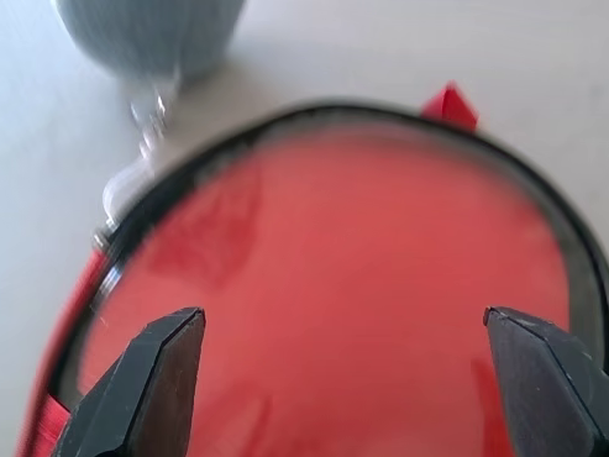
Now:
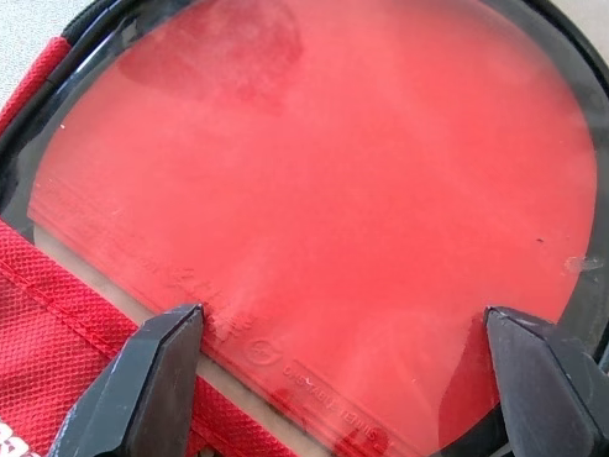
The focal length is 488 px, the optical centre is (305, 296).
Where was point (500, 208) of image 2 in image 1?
hidden
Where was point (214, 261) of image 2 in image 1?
[263, 381]
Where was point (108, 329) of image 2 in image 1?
hidden
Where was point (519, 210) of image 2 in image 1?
hidden
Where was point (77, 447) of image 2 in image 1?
on the gripper
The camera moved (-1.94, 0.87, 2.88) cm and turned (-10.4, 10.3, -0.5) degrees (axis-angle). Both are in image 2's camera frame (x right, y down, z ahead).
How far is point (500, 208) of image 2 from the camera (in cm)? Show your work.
In image 1: hidden, so can't triangulate
Depth by eye ≈ 14.1 cm
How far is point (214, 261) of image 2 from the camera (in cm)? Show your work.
In image 1: (263, 381)
Lens distortion: small
Without the rotation = (263, 381) rotated by (10.4, -10.3, 0.5) degrees = (173, 292)
Shift in x = 173 − 214 = -41 px
Pixels from centre = 173 − 305 = -132 px
Depth = (focal length × move right − pixels from centre × move ahead) ÷ shift = (488 × (-1.94) − (-132) × 2.88) ÷ (-41) = (-946.72 − (-380.16)) ÷ (-41) = -566.56 ÷ (-41) = 13.8 cm
